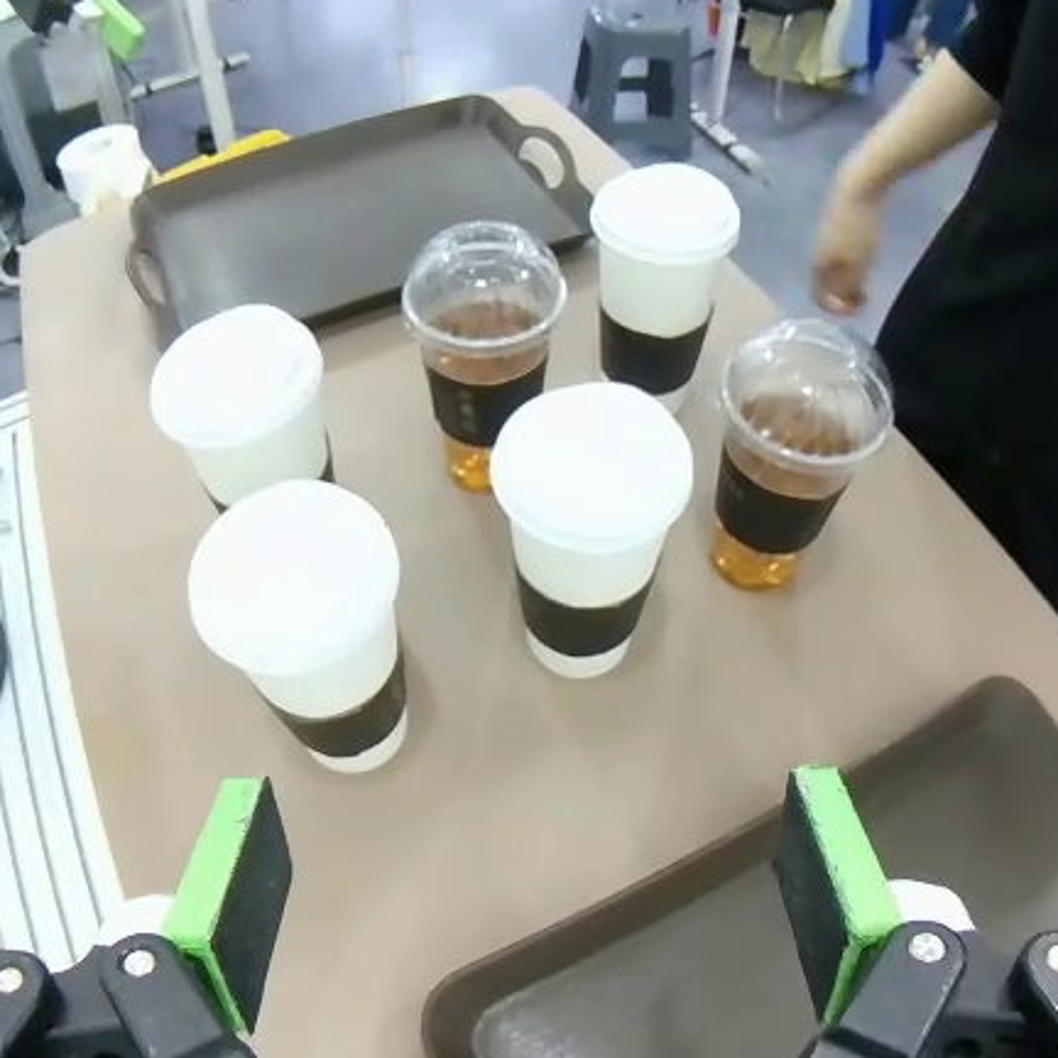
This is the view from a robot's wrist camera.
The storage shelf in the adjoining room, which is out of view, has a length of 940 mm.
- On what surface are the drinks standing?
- The drinks are standing on a beige tabletop.
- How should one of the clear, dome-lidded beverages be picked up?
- It should be held gently around its sleeve and kept upright, so that it is neither crushed nor spilled.
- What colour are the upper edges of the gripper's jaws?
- Bright green
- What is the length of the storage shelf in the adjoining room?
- The storage shelf in the adjoining room is 940 mm long.
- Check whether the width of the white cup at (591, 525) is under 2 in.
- no
